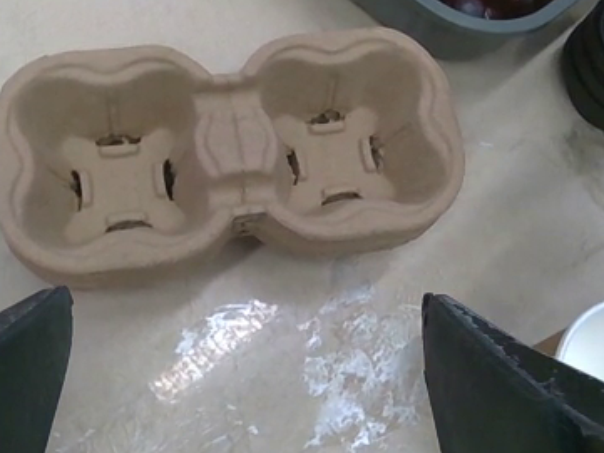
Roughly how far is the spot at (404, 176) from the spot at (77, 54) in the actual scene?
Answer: 16.8 centimetres
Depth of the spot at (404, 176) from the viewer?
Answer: 33.2 centimetres
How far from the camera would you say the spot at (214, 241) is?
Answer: 28.4 centimetres
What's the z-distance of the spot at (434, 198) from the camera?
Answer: 30.3 centimetres
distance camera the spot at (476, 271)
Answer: 38.1 centimetres
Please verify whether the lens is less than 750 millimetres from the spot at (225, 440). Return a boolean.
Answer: True
